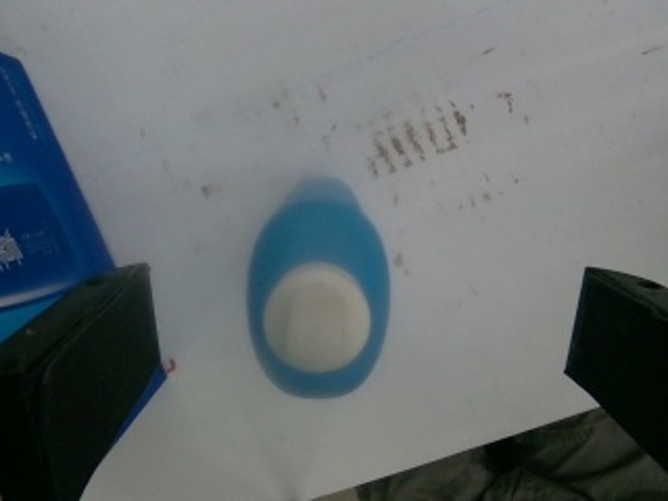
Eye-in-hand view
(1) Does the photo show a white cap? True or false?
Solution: True
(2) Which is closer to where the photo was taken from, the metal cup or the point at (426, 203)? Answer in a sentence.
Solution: This image doesn't seem to have a metal cup in it.
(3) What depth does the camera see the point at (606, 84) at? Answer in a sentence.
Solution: Its depth is about 0.307 meters.
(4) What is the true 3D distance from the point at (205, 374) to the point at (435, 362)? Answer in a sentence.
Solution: I get 0.174 meters.
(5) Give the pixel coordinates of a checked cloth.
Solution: The camera can't see the checked cloth from here.
